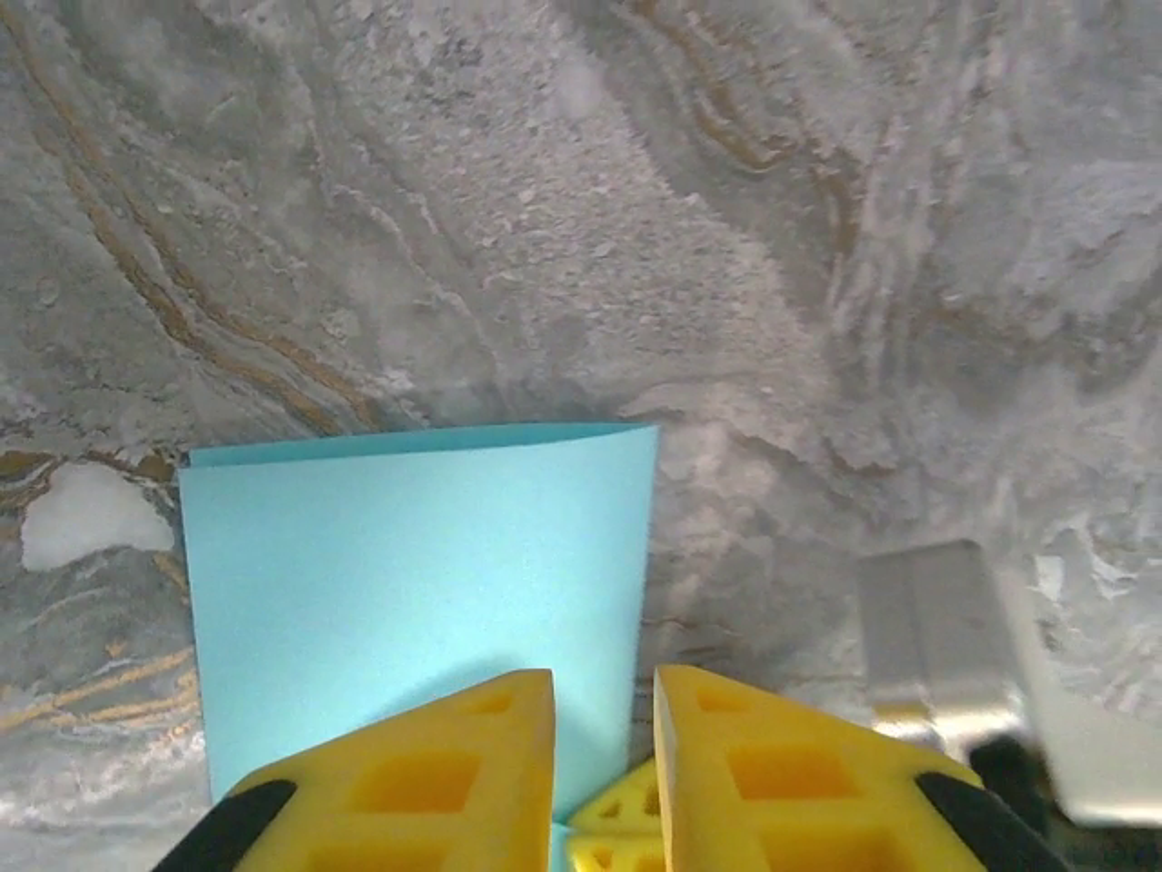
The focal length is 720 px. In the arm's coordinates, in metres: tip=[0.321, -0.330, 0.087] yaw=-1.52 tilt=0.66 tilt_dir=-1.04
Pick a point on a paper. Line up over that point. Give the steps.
Paper: at (376, 573)
Spot straight below the gripper: (417, 565)
Offset right in the picture: about -0.008 m
Offset up in the picture: about -0.001 m
Picture right, in the arm's axes = (cos(yaw), sin(yaw)) = (cos(-1.52), sin(-1.52)) = (0.051, -0.999)
Picture up, in the arm's axes = (-sin(yaw), cos(yaw)) = (0.999, 0.051)
Move = offset right * picture right + offset up * picture up = -0.008 * (0.051, -0.999) + (-0.001) * (0.999, 0.051) = (-0.001, 0.008) m
New position = tip + move = (0.321, -0.330) + (-0.001, 0.008) = (0.320, -0.322) m
Length of the move = sqrt((-0.001)^2 + 0.008^2) = 0.008 m
Lined up before moving (within 0.02 m)? 0.008 < 0.02, so yes
